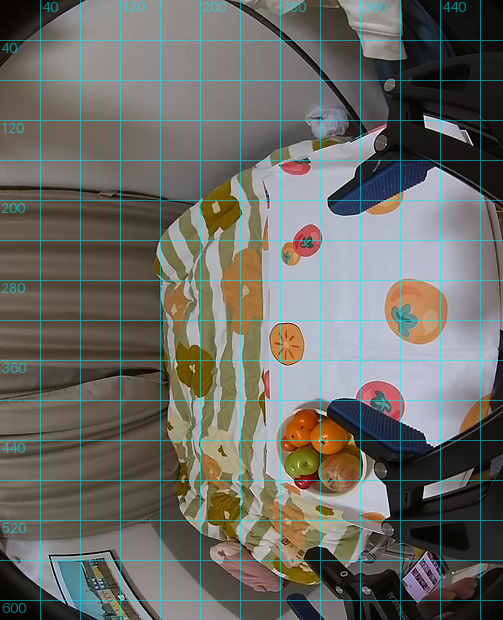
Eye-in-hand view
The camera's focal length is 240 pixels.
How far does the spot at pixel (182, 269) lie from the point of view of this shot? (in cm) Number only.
109.7
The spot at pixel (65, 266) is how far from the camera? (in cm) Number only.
90.7
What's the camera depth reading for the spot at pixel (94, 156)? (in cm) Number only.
69.3
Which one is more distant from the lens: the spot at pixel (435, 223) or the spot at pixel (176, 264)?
spot at pixel (176, 264)
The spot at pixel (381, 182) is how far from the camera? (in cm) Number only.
7.6
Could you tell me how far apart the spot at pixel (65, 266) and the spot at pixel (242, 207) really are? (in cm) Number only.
98.6
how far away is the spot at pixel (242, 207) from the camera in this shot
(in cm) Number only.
77.9
